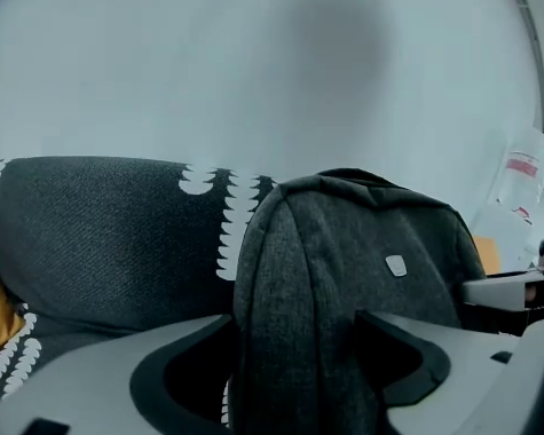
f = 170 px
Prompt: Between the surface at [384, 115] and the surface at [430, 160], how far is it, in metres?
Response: ~0.226m

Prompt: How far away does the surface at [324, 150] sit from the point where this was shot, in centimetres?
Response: ~30.4cm

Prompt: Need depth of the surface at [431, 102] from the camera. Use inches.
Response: ~11.1in

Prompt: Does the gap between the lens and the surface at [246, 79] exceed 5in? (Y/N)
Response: Y

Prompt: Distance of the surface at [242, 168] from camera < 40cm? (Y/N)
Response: Y

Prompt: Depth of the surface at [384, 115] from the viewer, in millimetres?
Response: ~287mm

